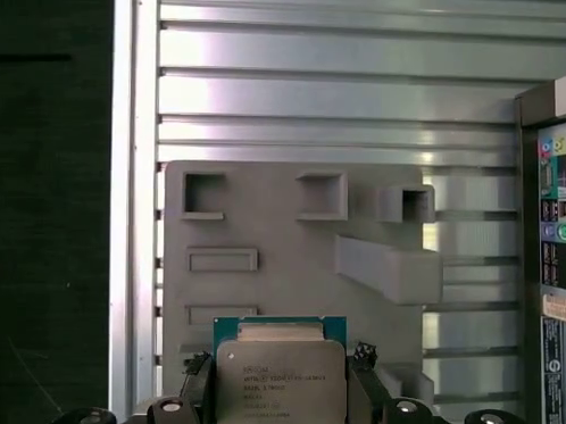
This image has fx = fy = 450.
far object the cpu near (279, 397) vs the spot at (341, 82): spot at (341, 82)
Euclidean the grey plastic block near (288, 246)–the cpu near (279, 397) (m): 0.230
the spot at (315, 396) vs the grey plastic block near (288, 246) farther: grey plastic block near (288, 246)
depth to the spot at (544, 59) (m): 0.417
